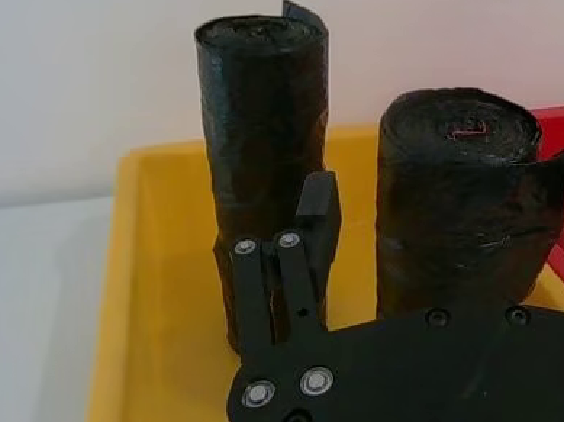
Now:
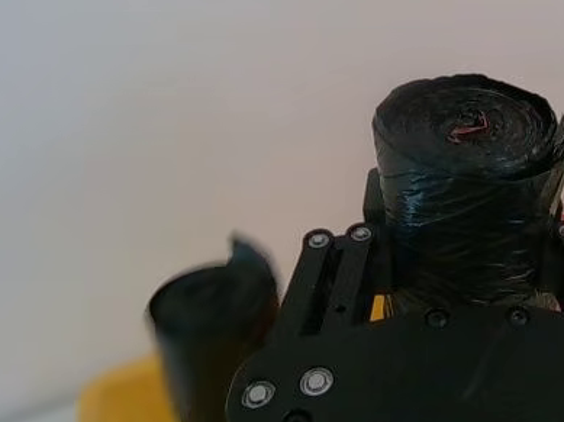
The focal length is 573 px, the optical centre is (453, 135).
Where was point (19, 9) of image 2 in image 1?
out of view
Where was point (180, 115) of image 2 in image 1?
out of view
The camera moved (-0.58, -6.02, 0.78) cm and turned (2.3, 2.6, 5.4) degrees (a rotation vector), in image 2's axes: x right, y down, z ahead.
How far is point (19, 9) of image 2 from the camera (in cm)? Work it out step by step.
In image 1: out of view, so can't triangulate
Depth ≈ 27.1 cm
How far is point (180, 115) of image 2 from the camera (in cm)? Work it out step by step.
In image 1: out of view, so can't triangulate
Depth ≈ 32.8 cm
